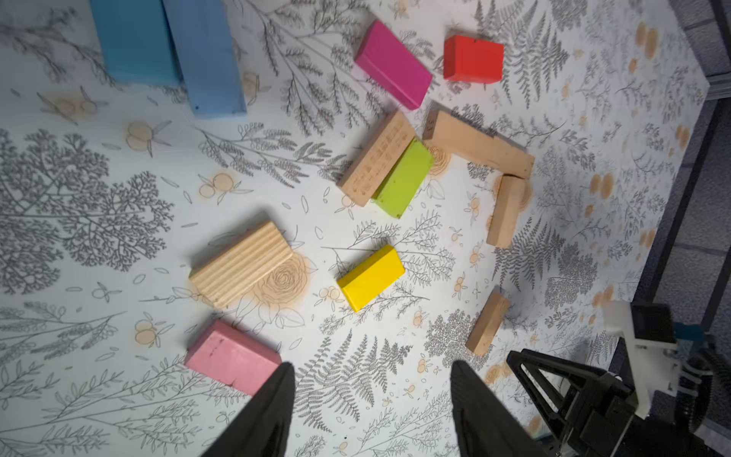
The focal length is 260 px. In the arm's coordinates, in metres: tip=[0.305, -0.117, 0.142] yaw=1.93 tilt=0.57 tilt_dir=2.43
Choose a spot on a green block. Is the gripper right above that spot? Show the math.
Green block: pixel (403, 178)
Going straight down, the gripper lands at: (291, 264)
Offset right in the image ≈ 0.092 m
Offset up in the image ≈ 0.063 m
Image right, in the arm's axes = (cos(yaw), sin(yaw)) = (cos(1.93), sin(1.93)) = (-0.352, 0.936)
Image up, in the arm's axes = (-sin(yaw), cos(yaw)) = (-0.936, -0.352)
Move = offset right * image right + offset up * image up = 0.092 * (-0.352, 0.936) + 0.063 * (-0.936, -0.352) = (-0.091, 0.064) m
Target = tip + move = (0.305, -0.117) + (-0.091, 0.064) = (0.214, -0.053) m
Length of the move = sqrt((-0.091)^2 + 0.064^2) = 0.111 m
Lined up (within 0.02 m)? 0.111 >= 0.02, so no
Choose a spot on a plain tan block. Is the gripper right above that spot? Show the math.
Plain tan block: pixel (376, 158)
Going straight down, the gripper lands at: (291, 264)
Offset right in the image ≈ 0.067 m
Offset up in the image ≈ 0.078 m
Image right, in the arm's axes = (cos(yaw), sin(yaw)) = (cos(1.93), sin(1.93)) = (-0.352, 0.936)
Image up, in the arm's axes = (-sin(yaw), cos(yaw)) = (-0.936, -0.352)
Move = offset right * image right + offset up * image up = 0.067 * (-0.352, 0.936) + 0.078 * (-0.936, -0.352) = (-0.097, 0.035) m
Target = tip + move = (0.305, -0.117) + (-0.097, 0.035) = (0.208, -0.082) m
Length of the move = sqrt((-0.097)^2 + 0.035^2) = 0.103 m
Lined up (within 0.02 m)? 0.103 >= 0.02, so no
